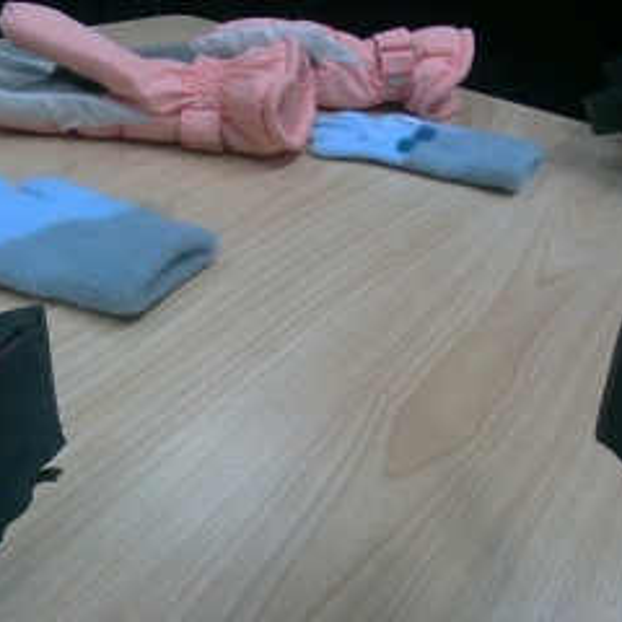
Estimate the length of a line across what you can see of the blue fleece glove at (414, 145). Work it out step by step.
Real span ≈ 12.9 cm
Opposite edges: (315, 127), (537, 168)
Span in the image = √((537 - 315)² + (168 - 127)²) = 226 px
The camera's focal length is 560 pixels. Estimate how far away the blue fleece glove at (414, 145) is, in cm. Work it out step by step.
Distance = focal length × real span / span in the image = 560 × 12.9 / 226 = 32.0 cm
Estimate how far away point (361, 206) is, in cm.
28.0
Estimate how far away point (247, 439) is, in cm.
16.0
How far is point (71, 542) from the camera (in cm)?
13.2
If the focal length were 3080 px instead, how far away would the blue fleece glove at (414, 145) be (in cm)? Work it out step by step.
Distance = focal length × real span / span in the image = 3080 × 12.9 / 226 = 175.8 cm
